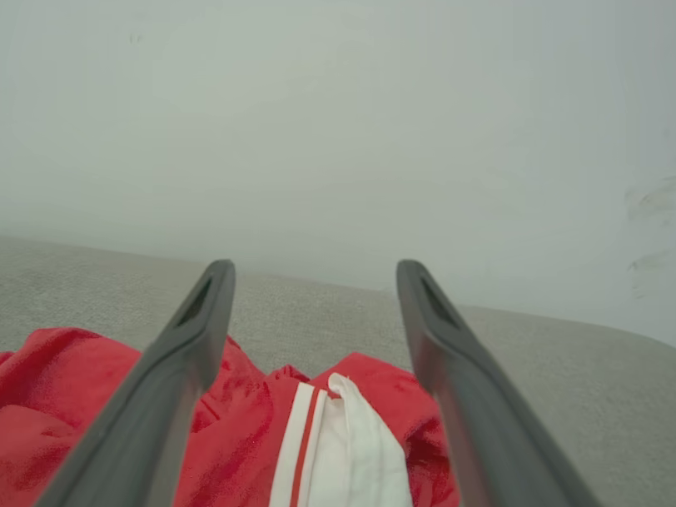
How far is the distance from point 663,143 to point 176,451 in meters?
0.651

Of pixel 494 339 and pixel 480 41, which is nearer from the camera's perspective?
pixel 494 339

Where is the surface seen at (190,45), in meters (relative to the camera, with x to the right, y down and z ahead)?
(-0.203, -0.286, 0.536)

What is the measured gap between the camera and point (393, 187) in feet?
1.907

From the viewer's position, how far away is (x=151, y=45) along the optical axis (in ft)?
1.774

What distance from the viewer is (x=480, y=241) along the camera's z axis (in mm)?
598

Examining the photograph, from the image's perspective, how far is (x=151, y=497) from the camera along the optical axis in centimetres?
6.0

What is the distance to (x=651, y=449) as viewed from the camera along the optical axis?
28.9cm

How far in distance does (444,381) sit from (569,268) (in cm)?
60.6

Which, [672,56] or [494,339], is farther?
[672,56]

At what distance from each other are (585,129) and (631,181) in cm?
9.5

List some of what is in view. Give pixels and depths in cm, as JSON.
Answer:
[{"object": "garment", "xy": [30, 429], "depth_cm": 20.2}]

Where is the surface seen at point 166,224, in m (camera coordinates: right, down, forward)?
(-0.281, -0.048, 0.646)

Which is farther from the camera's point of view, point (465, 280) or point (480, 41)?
point (465, 280)

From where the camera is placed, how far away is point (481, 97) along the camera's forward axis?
52.4 cm

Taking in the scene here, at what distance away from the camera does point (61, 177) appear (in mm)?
637

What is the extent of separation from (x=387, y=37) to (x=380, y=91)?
2.50 inches

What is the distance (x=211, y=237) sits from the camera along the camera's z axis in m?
0.644
